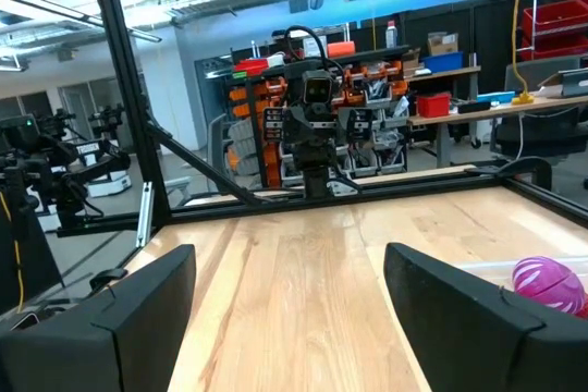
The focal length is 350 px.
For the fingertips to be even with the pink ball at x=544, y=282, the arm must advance 0.166m.
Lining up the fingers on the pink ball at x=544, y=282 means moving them 0.244m to the right and 0.122m down.
